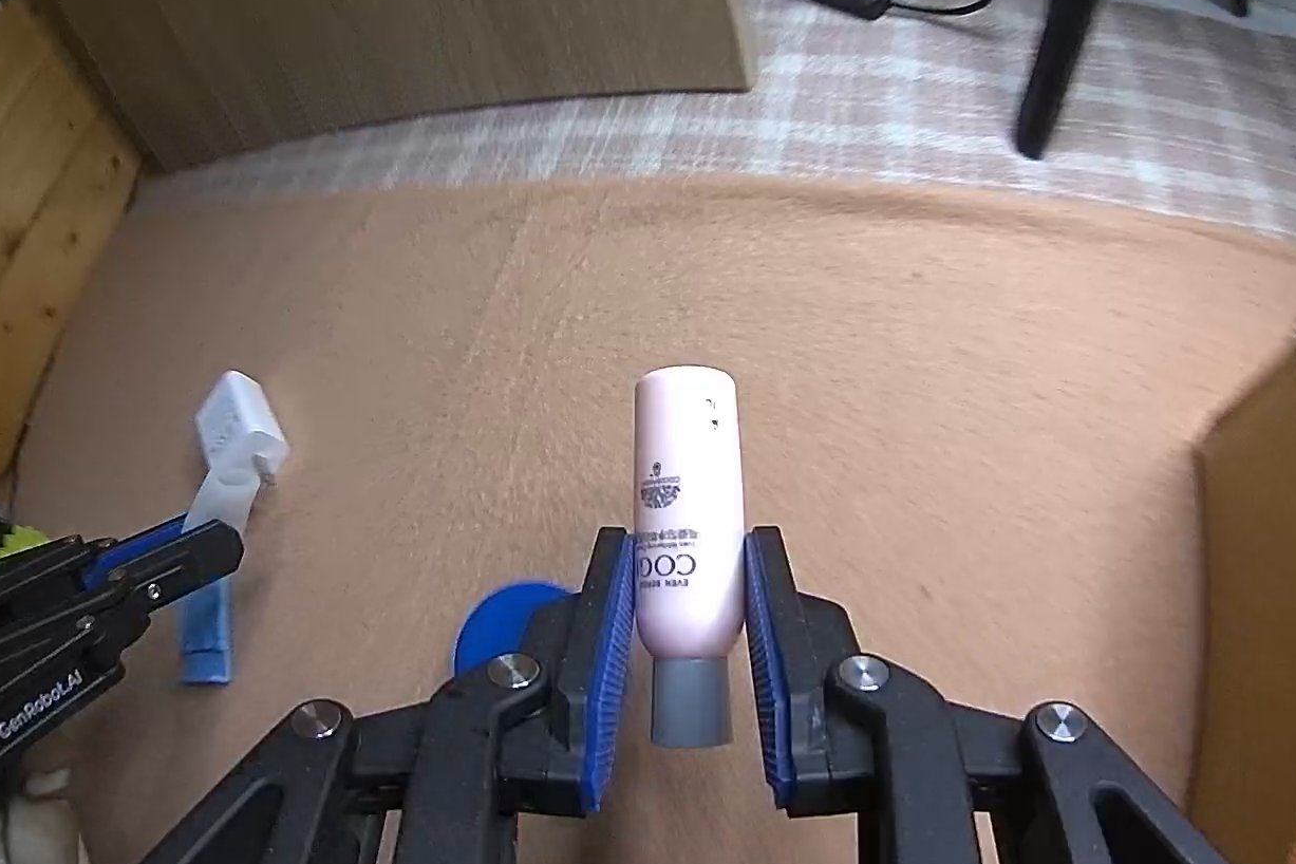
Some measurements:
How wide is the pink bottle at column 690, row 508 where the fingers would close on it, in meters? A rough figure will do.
0.02
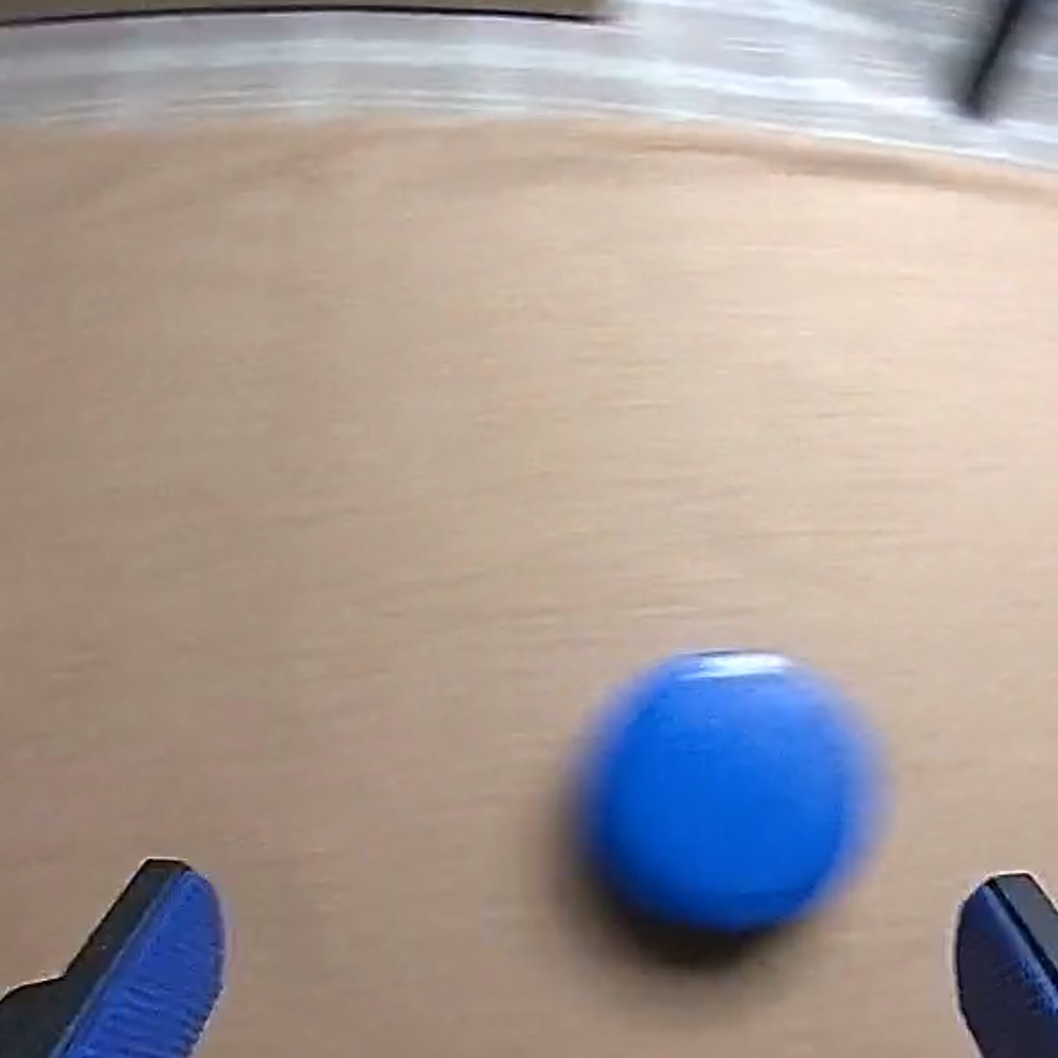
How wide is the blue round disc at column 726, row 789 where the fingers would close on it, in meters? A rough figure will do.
0.05
